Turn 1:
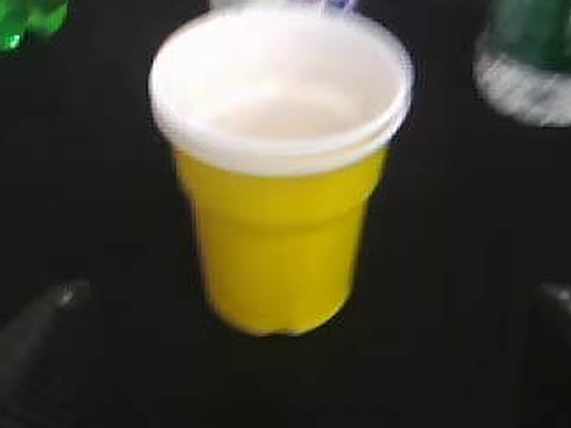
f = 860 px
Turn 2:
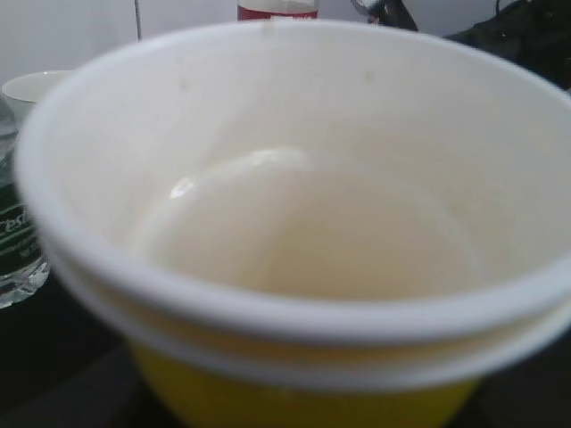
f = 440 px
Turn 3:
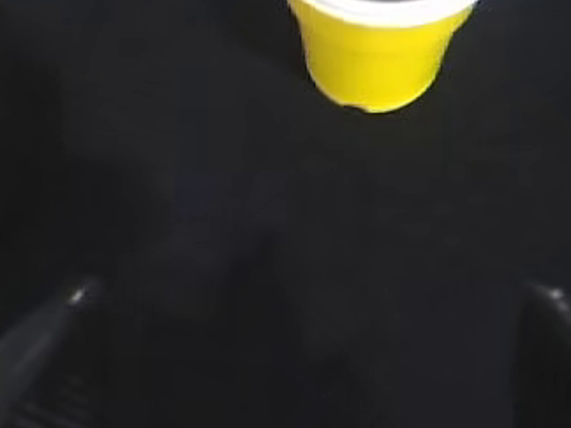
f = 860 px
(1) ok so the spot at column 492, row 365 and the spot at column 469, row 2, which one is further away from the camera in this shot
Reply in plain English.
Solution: Seen from the camera, of the spot at column 492, row 365 and the spot at column 469, row 2 the further one is the spot at column 492, row 365.
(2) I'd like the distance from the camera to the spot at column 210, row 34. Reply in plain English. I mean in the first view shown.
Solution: The distance from the camera to the spot at column 210, row 34 is 26.0 cm.
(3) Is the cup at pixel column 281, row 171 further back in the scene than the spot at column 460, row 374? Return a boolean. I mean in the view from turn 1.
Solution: False
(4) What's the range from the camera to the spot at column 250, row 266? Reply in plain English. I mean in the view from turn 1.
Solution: The depth of the spot at column 250, row 266 is 25.1 cm.
